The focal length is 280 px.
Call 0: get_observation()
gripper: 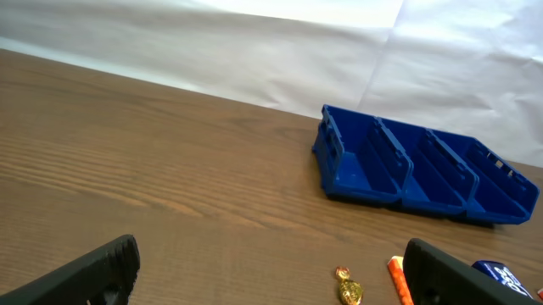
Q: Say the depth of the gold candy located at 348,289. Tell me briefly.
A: Roughly 0.269 meters.
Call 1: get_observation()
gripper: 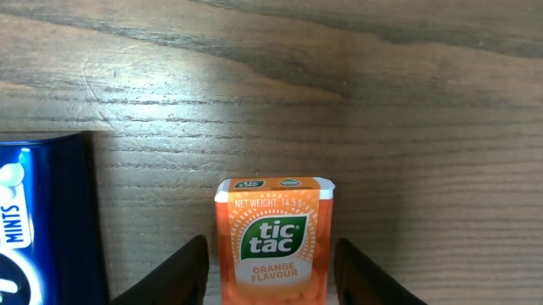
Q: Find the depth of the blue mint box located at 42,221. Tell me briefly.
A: Roughly 0.081 meters from the viewpoint.
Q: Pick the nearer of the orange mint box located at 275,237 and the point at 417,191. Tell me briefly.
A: Going with the orange mint box located at 275,237.
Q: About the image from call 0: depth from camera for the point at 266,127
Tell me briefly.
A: Looks like 0.536 meters.
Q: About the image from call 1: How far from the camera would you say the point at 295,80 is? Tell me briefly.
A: The point at 295,80 sits about 0.099 meters away.
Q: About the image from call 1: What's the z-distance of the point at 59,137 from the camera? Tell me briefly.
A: Roughly 0.086 meters.
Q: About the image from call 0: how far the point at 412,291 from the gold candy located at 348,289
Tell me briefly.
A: Best guess: 0.208 meters.
